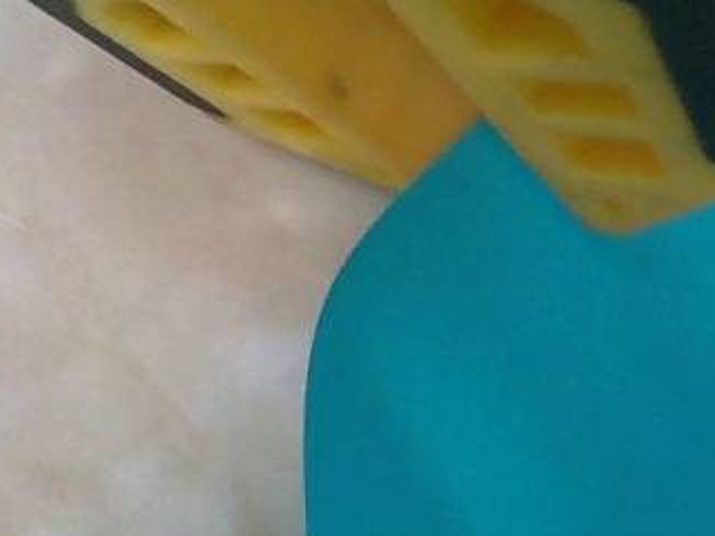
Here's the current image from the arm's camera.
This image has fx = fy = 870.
What's the depth to point (680, 382) in centimeters? Return JSON. Answer: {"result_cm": 13.8}
Estimate how far from the lens point (335, 424) is. Answer in centimeters. Return JSON. Answer: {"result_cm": 13.0}
Let me know whether point (654, 244) is farther from the camera than 9 cm. Return JSON. Answer: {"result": true}
Say the depth of point (218, 207). Answer in centimeters. Return JSON. Answer: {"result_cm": 13.6}
